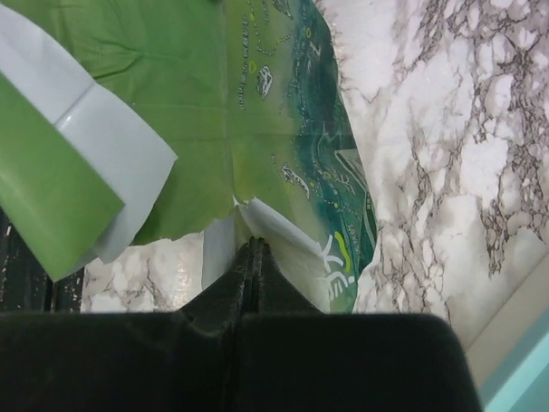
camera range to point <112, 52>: 8.1 centimeters
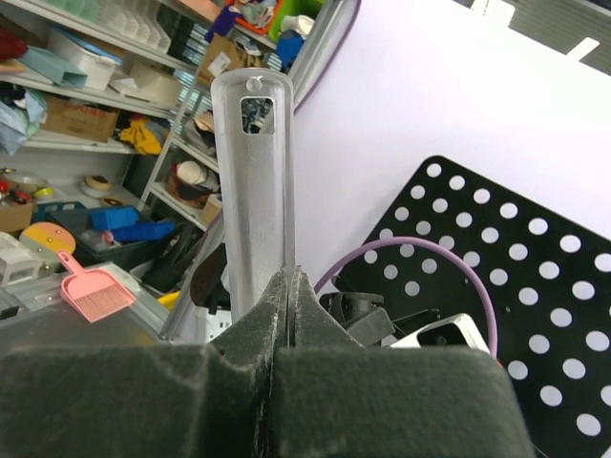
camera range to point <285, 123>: 13.9 centimeters
